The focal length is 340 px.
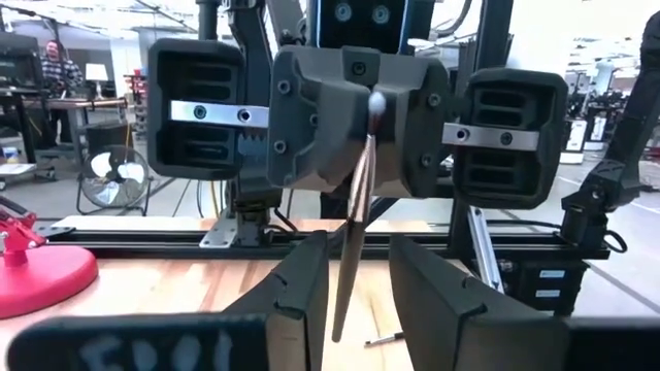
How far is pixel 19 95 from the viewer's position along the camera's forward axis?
3253 millimetres

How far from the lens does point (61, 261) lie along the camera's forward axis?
0.467m

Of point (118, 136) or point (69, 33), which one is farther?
point (69, 33)

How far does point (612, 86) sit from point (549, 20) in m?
1.833

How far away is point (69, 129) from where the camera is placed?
3.731 m

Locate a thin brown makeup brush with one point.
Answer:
[353,217]

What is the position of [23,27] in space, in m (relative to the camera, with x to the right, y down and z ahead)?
(-3.426, -1.784, 3.667)

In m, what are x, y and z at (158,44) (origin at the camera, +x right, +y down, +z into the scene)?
(-0.074, -0.061, 0.140)

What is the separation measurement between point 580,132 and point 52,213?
603.0 cm

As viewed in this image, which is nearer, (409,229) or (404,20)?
(404,20)

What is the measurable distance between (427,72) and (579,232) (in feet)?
2.041

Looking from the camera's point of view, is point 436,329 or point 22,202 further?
point 22,202

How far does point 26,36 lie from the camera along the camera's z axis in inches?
125.71

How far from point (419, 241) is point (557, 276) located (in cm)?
24.7

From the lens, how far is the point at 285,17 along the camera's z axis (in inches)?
13.70

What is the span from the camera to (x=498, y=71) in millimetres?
149

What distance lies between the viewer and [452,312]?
0.063m

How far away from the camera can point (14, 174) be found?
3.239 metres
